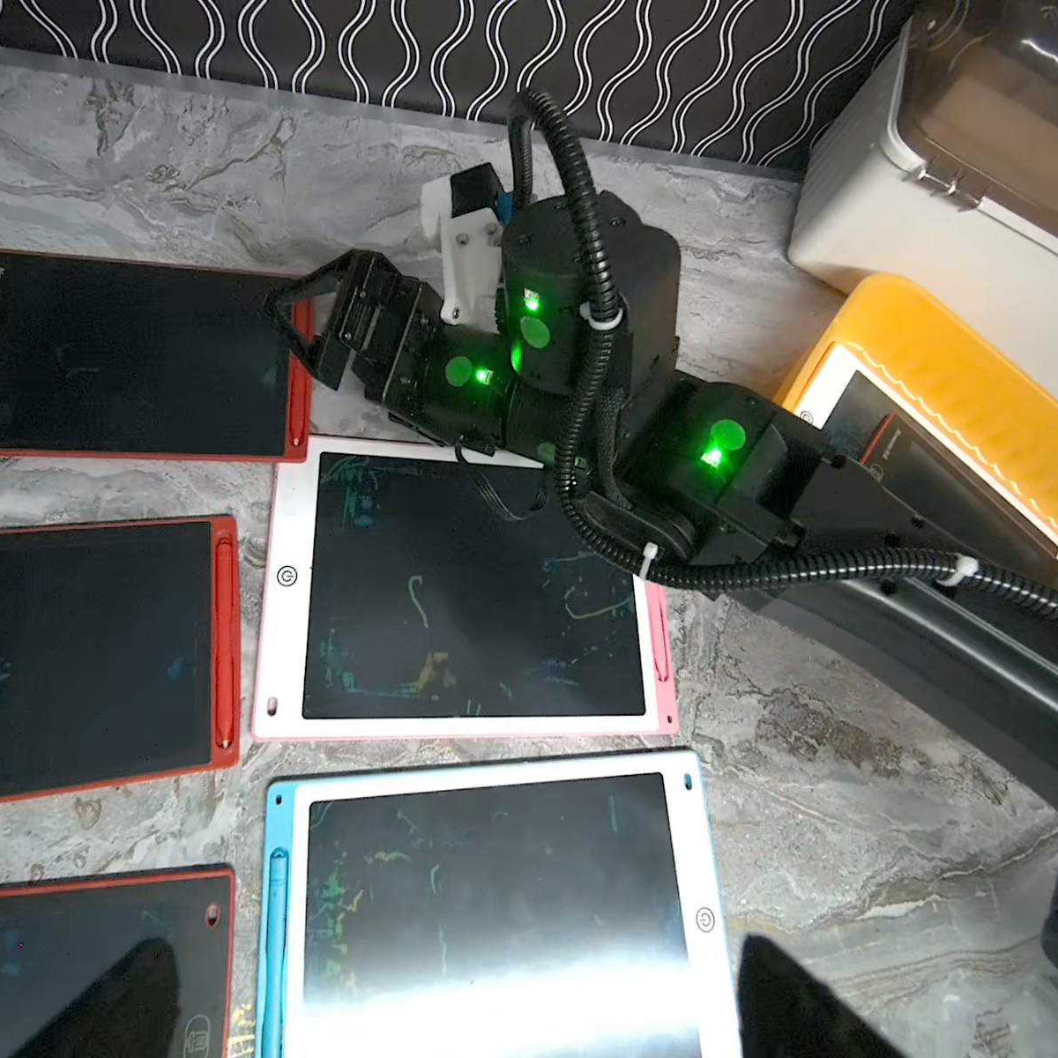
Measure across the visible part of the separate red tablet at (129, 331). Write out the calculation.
Actual size ≈ 14.2 cm
Edge pixels: (122, 456), (134, 262)
Size in pixels = √((134 − 122)² + (456 − 262)²) = 194 px
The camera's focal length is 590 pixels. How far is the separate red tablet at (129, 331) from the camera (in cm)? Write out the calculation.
Distance from the camera = focal length × actual size ÷ size in pixels = 590 × 14.2 ÷ 194 = 43.2 cm
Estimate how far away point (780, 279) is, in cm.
58.3
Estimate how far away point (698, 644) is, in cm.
42.8
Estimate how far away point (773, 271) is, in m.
0.584
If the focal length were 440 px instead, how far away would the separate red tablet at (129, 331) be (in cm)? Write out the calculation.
Distance from the camera = focal length × actual size ÷ size in pixels = 440 × 14.2 ÷ 194 = 32.2 cm
